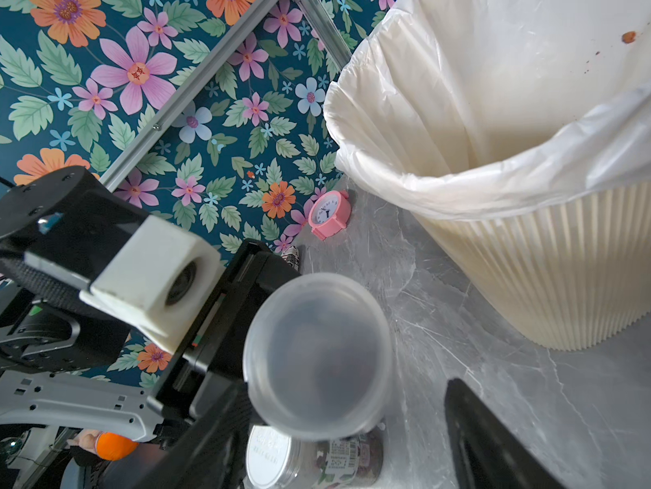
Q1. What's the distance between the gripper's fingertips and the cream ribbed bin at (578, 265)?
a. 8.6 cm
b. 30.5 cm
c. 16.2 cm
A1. c

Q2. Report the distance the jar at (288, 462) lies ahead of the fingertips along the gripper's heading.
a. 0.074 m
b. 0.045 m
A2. a

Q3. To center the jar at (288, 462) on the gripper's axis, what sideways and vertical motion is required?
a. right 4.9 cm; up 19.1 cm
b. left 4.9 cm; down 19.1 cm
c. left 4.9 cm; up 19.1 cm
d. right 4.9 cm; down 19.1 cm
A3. b

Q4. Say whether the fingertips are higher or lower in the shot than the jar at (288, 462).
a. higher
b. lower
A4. a

